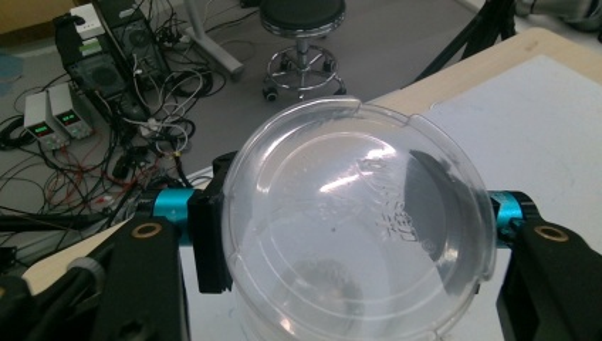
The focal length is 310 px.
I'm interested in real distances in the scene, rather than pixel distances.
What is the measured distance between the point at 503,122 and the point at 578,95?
5.84 inches

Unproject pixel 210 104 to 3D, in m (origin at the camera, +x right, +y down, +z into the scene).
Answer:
(-0.421, -0.308, 1.434)

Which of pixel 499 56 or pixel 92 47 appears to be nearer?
pixel 499 56

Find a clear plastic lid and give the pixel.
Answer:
[359,219]

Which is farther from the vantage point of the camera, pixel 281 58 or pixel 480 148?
pixel 281 58

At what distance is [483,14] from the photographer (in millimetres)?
1184

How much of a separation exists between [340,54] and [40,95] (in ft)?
4.518

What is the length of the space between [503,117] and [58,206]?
4.720 feet

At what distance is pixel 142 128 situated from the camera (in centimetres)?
130.1

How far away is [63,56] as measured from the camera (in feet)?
3.626

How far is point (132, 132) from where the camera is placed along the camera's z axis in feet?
4.292

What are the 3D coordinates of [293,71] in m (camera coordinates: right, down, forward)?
(-0.037, -0.449, 1.402)

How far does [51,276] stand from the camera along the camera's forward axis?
0.369 m

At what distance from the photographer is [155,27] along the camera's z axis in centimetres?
172.5

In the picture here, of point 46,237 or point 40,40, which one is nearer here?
point 46,237

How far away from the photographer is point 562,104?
18.94 inches

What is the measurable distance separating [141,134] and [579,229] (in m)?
1.396

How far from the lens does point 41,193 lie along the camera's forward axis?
120.7 centimetres
